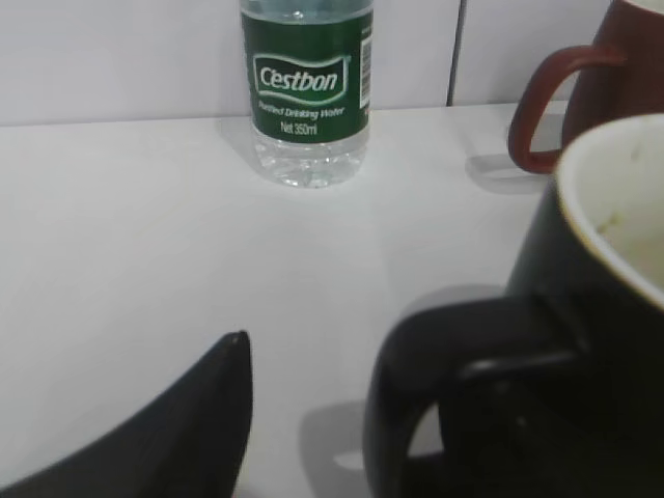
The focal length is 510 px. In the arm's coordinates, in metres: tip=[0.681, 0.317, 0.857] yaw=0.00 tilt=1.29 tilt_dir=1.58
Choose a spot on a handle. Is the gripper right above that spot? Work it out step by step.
Handle: pixel (561, 64)
Where the gripper would land: (343, 460)
Offset right in the image ~ 0.089 m
Offset up in the image ~ 0.134 m
Image right, in the arm's axes = (cos(yaw), sin(yaw)) = (cos(0.00), sin(0.00)) = (1.000, 0.000)
Image up, in the arm's axes = (-sin(yaw), cos(yaw)) = (0.000, 1.000)
Move = offset right * image right + offset up * image up = 0.089 * (1.000, 0.000) + 0.134 * (0.000, 1.000) = (0.089, 0.134) m
Target = tip + move = (0.681, 0.317) + (0.089, 0.134) = (0.770, 0.451) m
Distance to move = sqrt(0.089**2 + 0.134**2) = 0.161 m
Lined up (within 0.02 m)? 0.161 >= 0.02, so no
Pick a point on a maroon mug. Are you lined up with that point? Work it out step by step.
Maroon mug: pixel (620, 85)
Where the gripper would land: (343, 460)
Offset right in the image ~ 0.115 m
Offset up in the image ~ 0.134 m
Image right, in the arm's axes = (cos(yaw), sin(yaw)) = (cos(0.00), sin(0.00)) = (1.000, 0.000)
Image up, in the arm's axes = (-sin(yaw), cos(yaw)) = (0.000, 1.000)
Move = offset right * image right + offset up * image up = 0.115 * (1.000, 0.000) + 0.134 * (0.000, 1.000) = (0.115, 0.134) m
Target = tip + move = (0.681, 0.317) + (0.115, 0.134) = (0.796, 0.451) m
Distance to move = sqrt(0.115**2 + 0.134**2) = 0.177 m
Lined up (within 0.02 m)? 0.177 >= 0.02, so no
